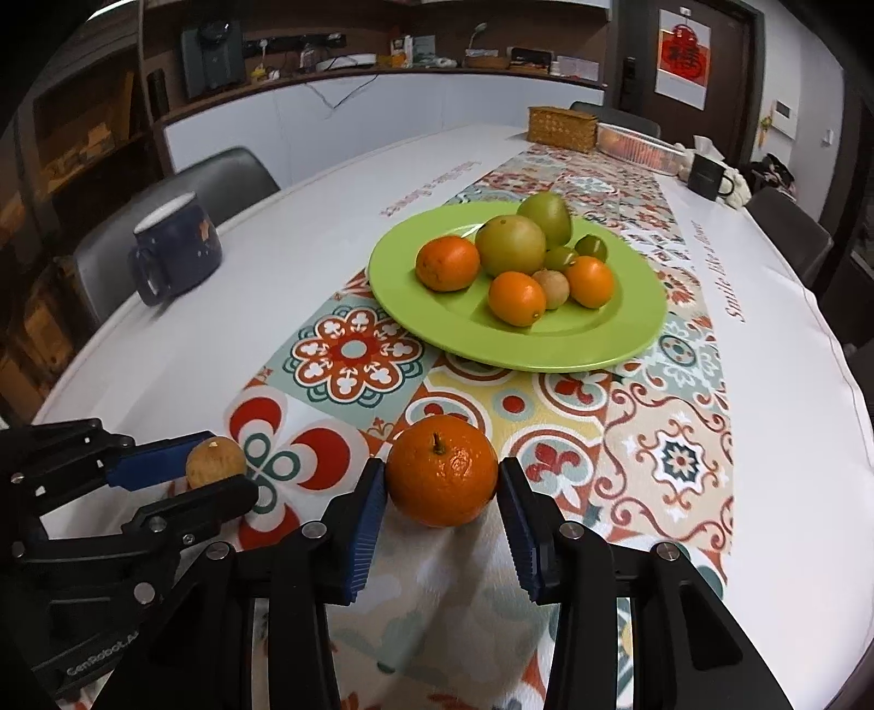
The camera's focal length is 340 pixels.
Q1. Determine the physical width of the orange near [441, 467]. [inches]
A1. 1.5

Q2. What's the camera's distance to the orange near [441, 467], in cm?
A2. 10.0

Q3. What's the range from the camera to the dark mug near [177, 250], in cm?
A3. 22.8

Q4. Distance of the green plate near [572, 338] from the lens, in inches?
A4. 7.2

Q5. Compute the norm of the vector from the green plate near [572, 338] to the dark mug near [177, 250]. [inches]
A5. 13.4

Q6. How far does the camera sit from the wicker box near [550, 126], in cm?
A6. 60.5

